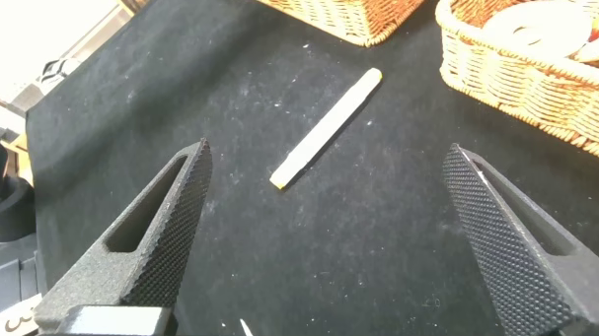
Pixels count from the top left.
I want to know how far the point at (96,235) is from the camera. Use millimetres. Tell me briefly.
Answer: 391 mm, roughly.
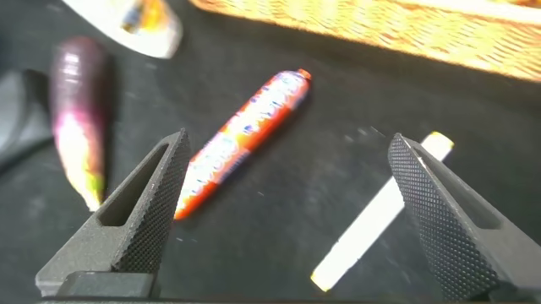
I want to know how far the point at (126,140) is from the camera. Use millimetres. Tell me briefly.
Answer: 275 mm, roughly.
